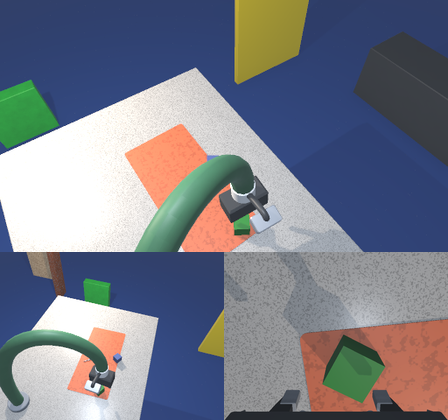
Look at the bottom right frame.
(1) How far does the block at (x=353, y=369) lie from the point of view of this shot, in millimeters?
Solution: 150 mm
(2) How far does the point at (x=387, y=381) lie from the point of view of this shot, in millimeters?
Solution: 194 mm
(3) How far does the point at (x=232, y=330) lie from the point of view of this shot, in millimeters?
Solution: 189 mm
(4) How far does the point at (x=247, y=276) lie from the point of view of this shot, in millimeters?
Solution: 175 mm
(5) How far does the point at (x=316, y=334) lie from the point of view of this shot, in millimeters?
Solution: 185 mm
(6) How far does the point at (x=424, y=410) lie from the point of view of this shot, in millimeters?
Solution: 201 mm
